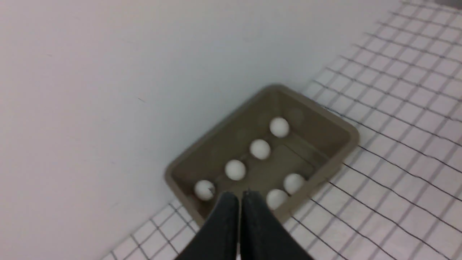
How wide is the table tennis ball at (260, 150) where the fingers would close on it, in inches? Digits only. 1.6
